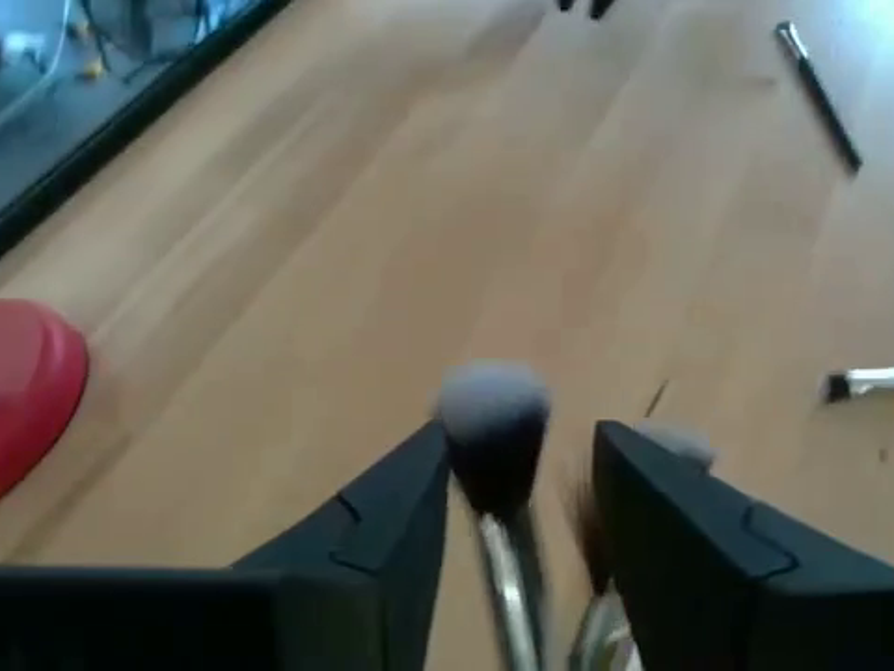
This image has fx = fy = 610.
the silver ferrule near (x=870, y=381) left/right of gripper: right
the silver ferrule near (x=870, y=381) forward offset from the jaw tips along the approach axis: 14.4 cm
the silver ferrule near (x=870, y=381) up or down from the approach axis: down
